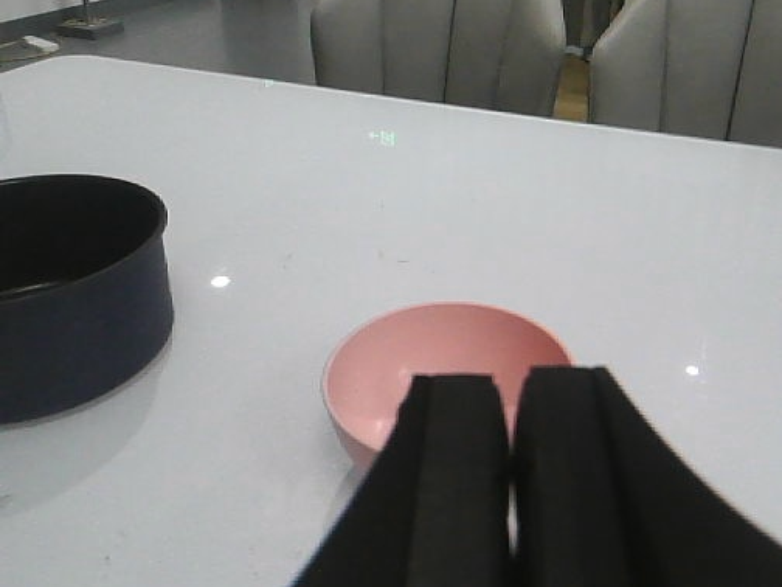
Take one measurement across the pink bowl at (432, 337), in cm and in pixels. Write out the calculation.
Physical span ≈ 13.0 cm
Edge pixels: (328, 405), (556, 340)
Span in pixels = √((556 − 328)² + (405 − 340)²) = 237 px
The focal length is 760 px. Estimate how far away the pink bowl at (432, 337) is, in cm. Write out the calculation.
Distance from the camera = focal length × physical span ÷ span in pixels = 760 × 13.0 ÷ 237 = 41.7 cm
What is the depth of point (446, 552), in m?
0.075
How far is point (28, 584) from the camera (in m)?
0.346
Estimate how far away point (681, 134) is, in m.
1.321
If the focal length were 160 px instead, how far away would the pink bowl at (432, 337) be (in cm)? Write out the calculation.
Distance from the camera = focal length × physical span ÷ span in pixels = 160 × 13.0 ÷ 237 = 8.8 cm
